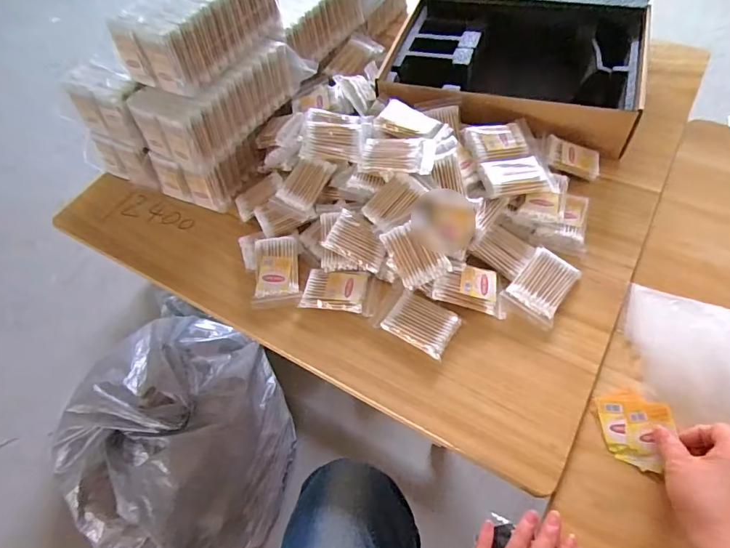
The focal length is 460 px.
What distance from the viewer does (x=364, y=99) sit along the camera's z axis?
26.44 inches

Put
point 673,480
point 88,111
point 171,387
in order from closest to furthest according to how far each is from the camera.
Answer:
1. point 673,480
2. point 88,111
3. point 171,387

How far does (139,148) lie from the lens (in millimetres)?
669

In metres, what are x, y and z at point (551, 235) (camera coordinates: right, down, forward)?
(0.231, -0.047, 0.565)

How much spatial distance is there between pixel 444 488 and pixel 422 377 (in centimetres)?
53.1

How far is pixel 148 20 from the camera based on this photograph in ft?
1.821

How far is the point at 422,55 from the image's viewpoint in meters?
0.724

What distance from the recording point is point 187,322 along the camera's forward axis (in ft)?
3.261

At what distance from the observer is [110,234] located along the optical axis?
695 millimetres

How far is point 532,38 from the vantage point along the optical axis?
2.478ft

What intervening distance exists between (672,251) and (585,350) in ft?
0.618

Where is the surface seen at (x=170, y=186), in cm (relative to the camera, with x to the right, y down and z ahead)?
(-29.3, -13.2, 68.8)

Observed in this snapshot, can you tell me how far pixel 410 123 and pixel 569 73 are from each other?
13.41 inches

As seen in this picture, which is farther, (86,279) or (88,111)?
(86,279)

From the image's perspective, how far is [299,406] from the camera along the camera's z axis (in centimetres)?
103.1

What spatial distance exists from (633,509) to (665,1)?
2.435 m

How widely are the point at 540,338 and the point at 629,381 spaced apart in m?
0.096

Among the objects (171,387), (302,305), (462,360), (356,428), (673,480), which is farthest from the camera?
(356,428)

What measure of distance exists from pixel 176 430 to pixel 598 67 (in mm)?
879

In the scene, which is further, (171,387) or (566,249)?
(171,387)

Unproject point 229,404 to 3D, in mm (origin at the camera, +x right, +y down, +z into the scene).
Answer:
(-249, 239, 839)

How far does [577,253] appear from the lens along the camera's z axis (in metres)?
0.561
